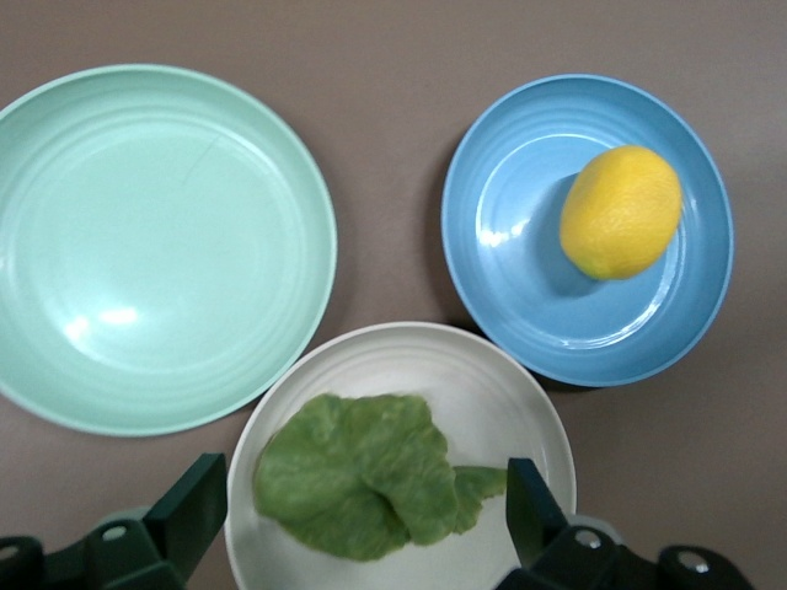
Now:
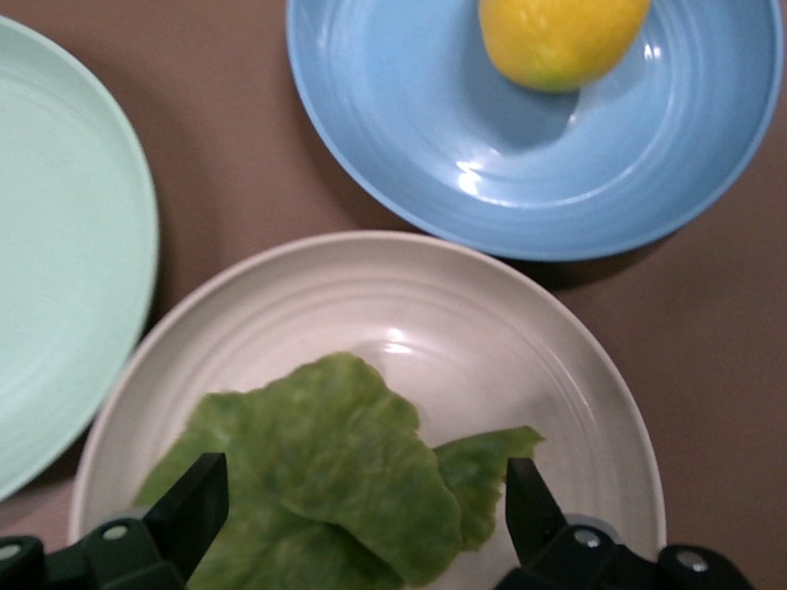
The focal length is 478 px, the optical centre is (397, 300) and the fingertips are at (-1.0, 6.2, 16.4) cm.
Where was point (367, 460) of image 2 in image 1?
[413, 464]
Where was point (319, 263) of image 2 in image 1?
[418, 335]
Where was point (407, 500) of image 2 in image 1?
[432, 495]
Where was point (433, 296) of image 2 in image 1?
[476, 374]
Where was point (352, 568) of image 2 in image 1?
[384, 524]
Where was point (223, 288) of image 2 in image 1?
[356, 336]
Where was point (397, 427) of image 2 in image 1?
[434, 448]
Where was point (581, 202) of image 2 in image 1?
[579, 343]
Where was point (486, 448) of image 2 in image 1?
[481, 475]
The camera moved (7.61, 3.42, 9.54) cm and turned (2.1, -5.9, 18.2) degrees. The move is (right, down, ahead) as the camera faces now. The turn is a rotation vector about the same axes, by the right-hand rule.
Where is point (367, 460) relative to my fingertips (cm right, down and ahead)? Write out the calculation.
Same point in image 1: (413, 464)
Lens distortion: small
With the camera's turn undone = (413, 464) rotated by (-2.1, 5.9, -18.2) degrees = (517, 465)
Disparity in x = 517 − 367 = 150 px
Pixels from centre = 517 − 397 = 120 px
Depth = (focal length × move right − pixels from centre × move ahead) / disparity = (478 × 7.61 − 120 × 9.54) / 150 = (3637.58 − 1144.8) / 150 = 2492.78 / 150 = 16.6 cm
Right of the camera = (x − centre x) × depth / focal length = (367 − 397) × 16.6 / 478 = -1.0 cm
Down from the camera = (y − centre y) × depth / focal length = (460 − 300) × 16.6 / 478 = 5.6 cm
From the fingertips = (right, down, depth) − fingertips = (-1.0, 5.6, 16.6) − (-1.0, 6.2, 16.4) = (0.0, -0.6, 0.2) cm
Between the fingers? yes
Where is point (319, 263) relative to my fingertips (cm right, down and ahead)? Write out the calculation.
Same point in image 1: (418, 335)
Lens distortion: small
With the camera's turn undone = (418, 335) rotated by (-2.1, 5.9, -18.2) degrees = (480, 337)
Disparity in x = 480 − 319 = 161 px
Pixels from centre = 480 − 397 = 83 px
Depth = (focal length × move right − pixels from centre × move ahead) / disparity = (478 × 7.61 − 83 × 9.54) / 161 = (3637.58 − 791.82) / 161 = 2845.76 / 161 = 17.7 cm
Right of the camera = (x − centre x) × depth / focal length = (319 − 397) × 17.7 / 478 = -2.9 cm
Down from the camera = (y − centre y) × depth / focal length = (263 − 300) × 17.7 / 478 = -1.4 cm
From the fingertips = (right, down, depth) − fingertips = (-2.9, -1.4, 17.7) − (-1.0, 6.2, 16.4) = (-1.9, -7.6, 1.3) cm
Between the fingers? no
